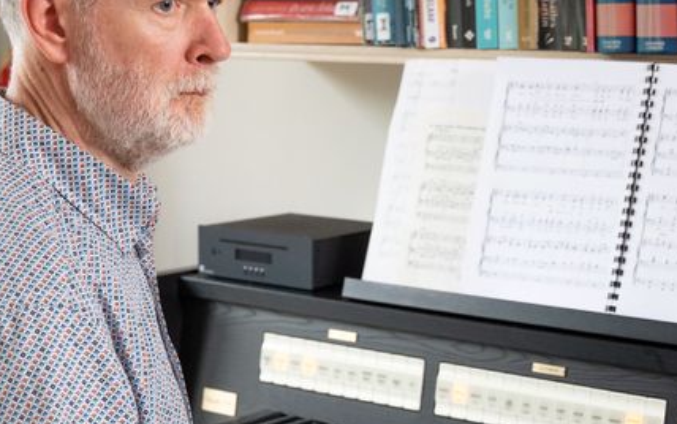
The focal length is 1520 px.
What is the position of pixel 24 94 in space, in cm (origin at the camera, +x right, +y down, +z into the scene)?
(-29, -11, 147)

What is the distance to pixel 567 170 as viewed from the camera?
211 cm

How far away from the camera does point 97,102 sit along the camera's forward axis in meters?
1.45

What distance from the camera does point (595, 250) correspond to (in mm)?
2053

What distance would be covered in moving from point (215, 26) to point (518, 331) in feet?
2.56

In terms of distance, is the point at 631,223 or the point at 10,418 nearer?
the point at 10,418

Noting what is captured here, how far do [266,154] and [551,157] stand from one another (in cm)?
95

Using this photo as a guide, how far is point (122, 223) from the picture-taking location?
1.46 meters

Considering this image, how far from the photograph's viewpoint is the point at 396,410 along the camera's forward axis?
2.26 meters

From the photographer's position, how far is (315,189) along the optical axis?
9.51ft

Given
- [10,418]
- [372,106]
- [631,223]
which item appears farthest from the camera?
[372,106]

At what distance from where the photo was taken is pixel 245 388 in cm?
248

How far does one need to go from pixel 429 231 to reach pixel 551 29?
353 mm

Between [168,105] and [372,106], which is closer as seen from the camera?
[168,105]

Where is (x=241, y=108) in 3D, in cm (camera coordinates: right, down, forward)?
(-19, -20, 301)

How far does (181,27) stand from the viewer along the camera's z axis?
1.46 meters

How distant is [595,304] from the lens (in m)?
2.03

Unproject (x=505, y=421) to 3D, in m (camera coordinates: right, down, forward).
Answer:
(0.24, 0.30, 2.13)

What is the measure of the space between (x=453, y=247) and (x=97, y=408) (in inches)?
39.9

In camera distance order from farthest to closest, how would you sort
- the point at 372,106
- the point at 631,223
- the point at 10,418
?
the point at 372,106 → the point at 631,223 → the point at 10,418

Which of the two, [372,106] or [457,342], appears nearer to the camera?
[457,342]

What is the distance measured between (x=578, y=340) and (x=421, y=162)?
1.37ft

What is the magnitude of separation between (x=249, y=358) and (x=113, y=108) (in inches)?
42.4
